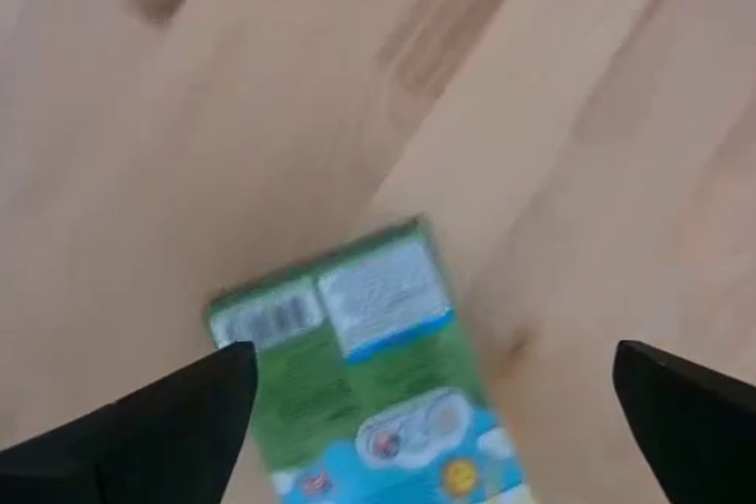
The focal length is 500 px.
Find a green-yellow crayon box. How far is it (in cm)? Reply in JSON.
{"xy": [360, 379], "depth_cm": 14.6}
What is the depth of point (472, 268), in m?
0.176
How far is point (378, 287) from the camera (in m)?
0.147
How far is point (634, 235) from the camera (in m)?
0.178
